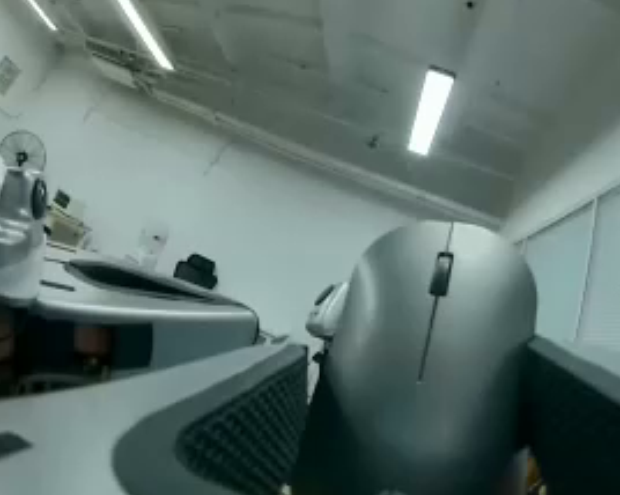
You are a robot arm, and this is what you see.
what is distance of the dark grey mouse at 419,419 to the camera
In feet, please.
0.3

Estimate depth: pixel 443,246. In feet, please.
0.3

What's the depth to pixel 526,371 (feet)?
0.3

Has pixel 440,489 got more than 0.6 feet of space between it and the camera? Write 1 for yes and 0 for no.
0

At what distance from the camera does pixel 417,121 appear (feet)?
7.8

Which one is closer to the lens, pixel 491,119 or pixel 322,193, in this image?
pixel 491,119

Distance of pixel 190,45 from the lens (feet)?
13.5

